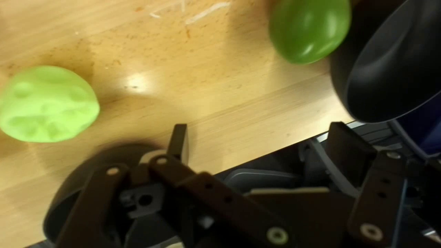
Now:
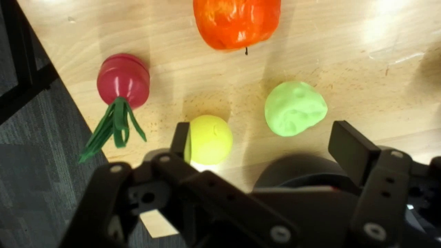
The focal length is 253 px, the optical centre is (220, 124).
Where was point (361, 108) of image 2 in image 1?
[175, 83]
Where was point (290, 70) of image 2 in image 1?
[38, 49]
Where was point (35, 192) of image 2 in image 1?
out of view
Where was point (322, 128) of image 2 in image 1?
[136, 113]
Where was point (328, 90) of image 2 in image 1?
[116, 67]
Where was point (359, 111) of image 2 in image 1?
[174, 87]
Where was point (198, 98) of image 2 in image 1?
out of view
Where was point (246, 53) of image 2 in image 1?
out of view
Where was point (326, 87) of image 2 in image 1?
[111, 65]
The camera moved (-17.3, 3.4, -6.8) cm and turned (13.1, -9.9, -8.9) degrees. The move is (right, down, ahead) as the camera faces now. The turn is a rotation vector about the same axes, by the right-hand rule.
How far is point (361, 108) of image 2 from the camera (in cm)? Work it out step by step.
In image 1: (175, 83)
Lens distortion: small
Corrected for the turn = (175, 83) rotated by (-13.1, 9.9, 8.9) degrees = (222, 138)
Parallax in x = 222 - 361 = -139 px
Pixels from centre = 222 - 220 = 2 px
Depth = (focal length * move right - pixels from centre * move ahead) / parallax = (253 * (-17.3) - 2 * (-6.8)) / (-139) = (-4376.9 - (-13.6)) / (-139) = -4363.3 / (-139) = 31.4 cm
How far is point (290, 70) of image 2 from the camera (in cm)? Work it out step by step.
In image 1: (38, 49)
Lens distortion: small
Corrected for the turn = (38, 49) rotated by (-13.1, 9.9, 8.9) degrees = (111, 93)
Parallax in x = 111 - 290 = -179 px
Pixels from centre = 111 - 220 = -109 px
Depth = (focal length * move right - pixels from centre * move ahead) / parallax = (253 * (-17.3) - (-109) * (-6.8)) / (-179) = (-4376.9 - 741.2) / (-179) = -5118.1 / (-179) = 28.6 cm
